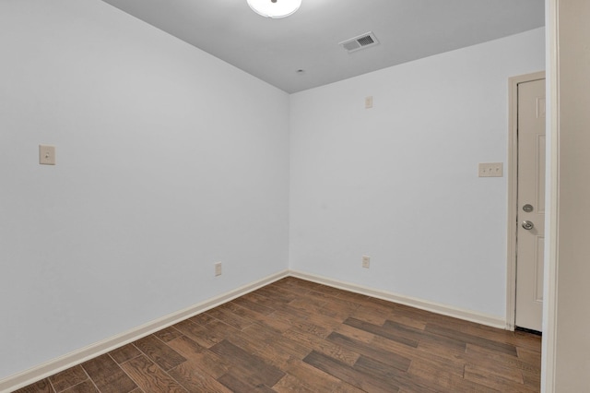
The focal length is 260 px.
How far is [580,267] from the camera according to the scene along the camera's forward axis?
925 mm

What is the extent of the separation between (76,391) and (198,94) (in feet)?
7.52

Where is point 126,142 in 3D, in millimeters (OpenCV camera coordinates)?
(-1266, -406, 1969)

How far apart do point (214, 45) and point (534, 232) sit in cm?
312

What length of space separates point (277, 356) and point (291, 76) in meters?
2.72

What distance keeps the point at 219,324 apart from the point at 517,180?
276 cm

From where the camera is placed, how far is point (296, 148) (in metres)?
3.48

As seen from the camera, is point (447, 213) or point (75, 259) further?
point (447, 213)

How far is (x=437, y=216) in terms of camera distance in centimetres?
251

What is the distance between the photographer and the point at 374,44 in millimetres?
2301

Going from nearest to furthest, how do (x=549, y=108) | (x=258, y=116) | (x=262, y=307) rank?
1. (x=549, y=108)
2. (x=262, y=307)
3. (x=258, y=116)

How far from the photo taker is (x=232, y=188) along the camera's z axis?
9.14 feet

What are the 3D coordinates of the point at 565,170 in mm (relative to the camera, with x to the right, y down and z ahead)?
(982, -95, 949)

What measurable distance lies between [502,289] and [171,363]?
2.65m

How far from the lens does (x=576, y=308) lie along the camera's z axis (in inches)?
36.6

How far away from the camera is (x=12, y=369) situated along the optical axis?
4.90 feet

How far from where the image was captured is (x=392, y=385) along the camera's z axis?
155 cm

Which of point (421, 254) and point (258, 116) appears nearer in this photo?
point (421, 254)

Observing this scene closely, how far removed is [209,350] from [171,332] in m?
0.45

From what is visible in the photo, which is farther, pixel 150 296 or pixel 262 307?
pixel 262 307

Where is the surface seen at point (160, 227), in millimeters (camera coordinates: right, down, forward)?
(-1121, 258, 2188)

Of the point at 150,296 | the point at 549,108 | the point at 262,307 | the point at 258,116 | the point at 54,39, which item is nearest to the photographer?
the point at 549,108

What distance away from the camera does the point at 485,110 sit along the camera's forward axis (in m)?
2.27
